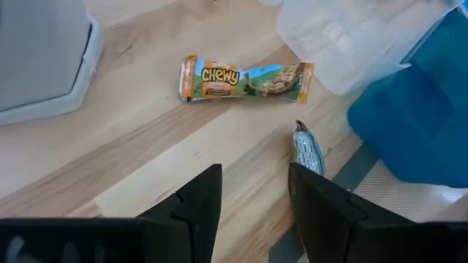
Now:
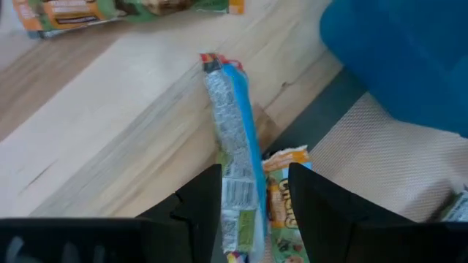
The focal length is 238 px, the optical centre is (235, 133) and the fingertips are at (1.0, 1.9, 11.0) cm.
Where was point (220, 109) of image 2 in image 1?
[304, 154]
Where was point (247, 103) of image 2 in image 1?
[318, 154]
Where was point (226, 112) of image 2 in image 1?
[308, 157]
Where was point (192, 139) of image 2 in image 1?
[273, 179]
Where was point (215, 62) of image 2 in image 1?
[301, 127]
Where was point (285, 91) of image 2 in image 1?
[330, 153]
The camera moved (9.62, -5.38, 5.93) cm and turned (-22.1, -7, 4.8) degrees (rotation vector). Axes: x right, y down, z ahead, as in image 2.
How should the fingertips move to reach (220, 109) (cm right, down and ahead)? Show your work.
Match in image 1: (304, 154)
Lens distortion: small
Corrected for the turn = (304, 154) rotated by (22.1, 7, -4.8) degrees = (339, 51)
Parallax in x = 339 - 220 = 119 px
Pixels from centre = 339 - 235 = 104 px
Depth = (focal length × move right - pixels from centre × move ahead) / parallax = (238 × 9.62 - 104 × 5.93) / 119 = (2289.56 - 616.72) / 119 = 1672.84 / 119 = 14.1 cm
Right of the camera = (x - centre x) × depth / focal length = (220 - 235) × 14.1 / 238 = -0.9 cm
Down from the camera = (y - centre y) × depth / focal length = (109 - 133) × 14.1 / 238 = -1.4 cm
Offset = (right, down, depth) - fingertips = (-0.9, -1.4, 14.1) - (1.0, 1.9, 11.0) = (-1.9, -3.3, 3.1) cm
Would the fingertips close on that exact spot? no
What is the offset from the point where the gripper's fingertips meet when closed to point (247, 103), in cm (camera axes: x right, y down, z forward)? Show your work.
Match in image 1: (318, 154)
Lens distortion: small
Corrected for the turn = (318, 154) rotated by (22.1, 7, -4.8) degrees = (355, 49)
Parallax in x = 355 - 247 = 108 px
Pixels from centre = 355 - 235 = 120 px
Depth = (focal length × move right - pixels from centre × move ahead) / parallax = (238 × 9.62 - 120 × 5.93) / 108 = (2289.56 - 711.6) / 108 = 1577.96 / 108 = 14.6 cm
Right of the camera = (x - centre x) × depth / focal length = (247 - 235) × 14.6 / 238 = 0.7 cm
Down from the camera = (y - centre y) × depth / focal length = (103 - 133) × 14.6 / 238 = -1.8 cm
Offset = (right, down, depth) - fingertips = (0.7, -1.8, 14.6) - (1.0, 1.9, 11.0) = (-0.3, -3.7, 3.6) cm
Would the fingertips close on that exact spot? no
